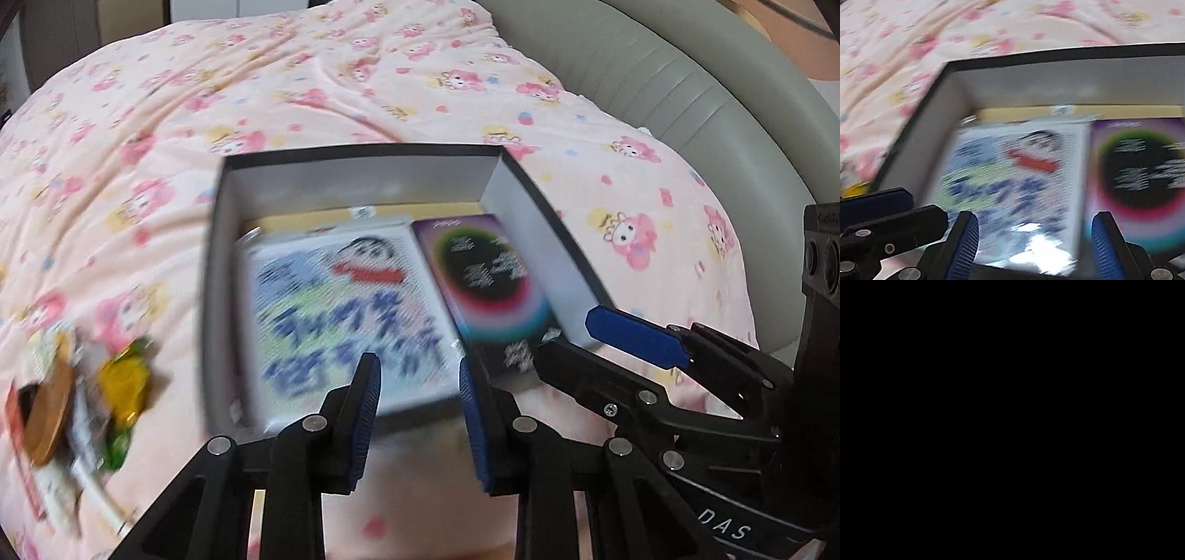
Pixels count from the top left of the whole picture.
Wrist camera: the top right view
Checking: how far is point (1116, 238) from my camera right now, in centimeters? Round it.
9cm

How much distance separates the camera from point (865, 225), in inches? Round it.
4in

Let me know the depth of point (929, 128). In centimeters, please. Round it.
33cm

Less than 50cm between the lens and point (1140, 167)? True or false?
true

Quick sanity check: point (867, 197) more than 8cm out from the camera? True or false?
true

